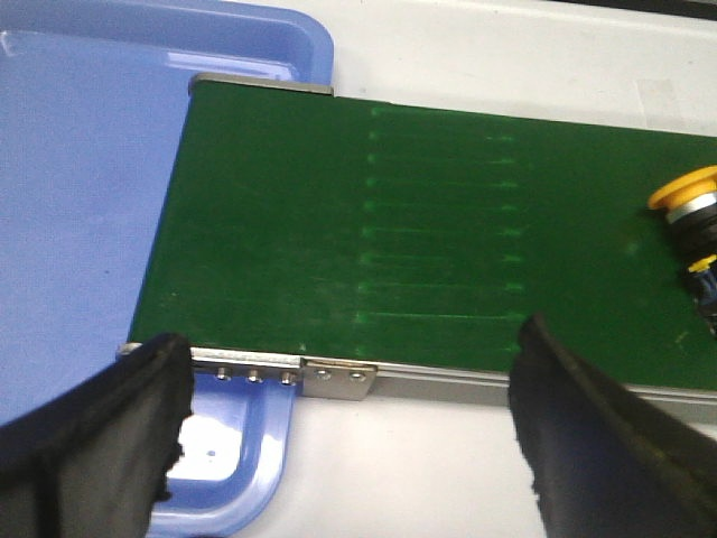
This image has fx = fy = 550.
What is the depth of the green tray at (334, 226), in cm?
27.7
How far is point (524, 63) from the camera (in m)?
0.422
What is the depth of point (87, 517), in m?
0.076
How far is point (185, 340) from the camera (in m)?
0.109
